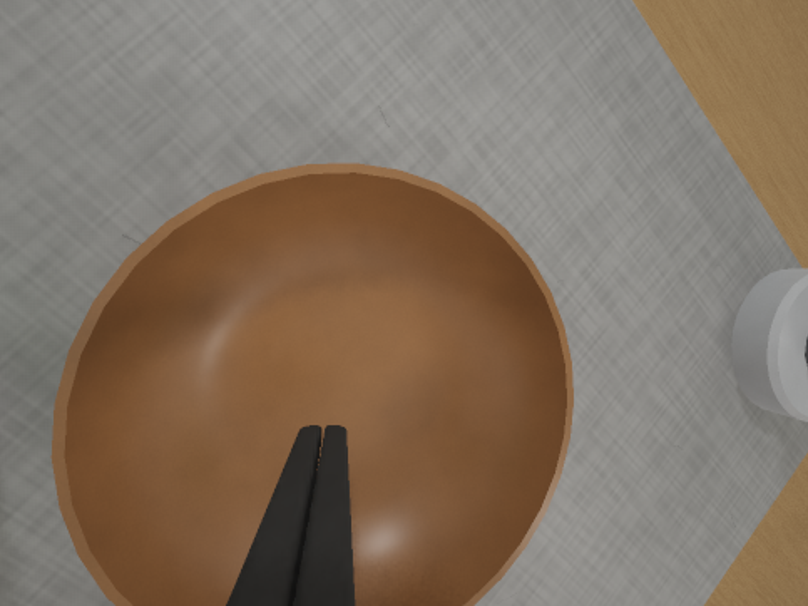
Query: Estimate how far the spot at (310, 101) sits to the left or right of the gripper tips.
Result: From here, 1 centimetre to the left.
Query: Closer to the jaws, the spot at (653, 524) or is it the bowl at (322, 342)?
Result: Looks like the bowl.
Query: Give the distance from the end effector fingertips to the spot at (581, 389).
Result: Approximately 15 centimetres.
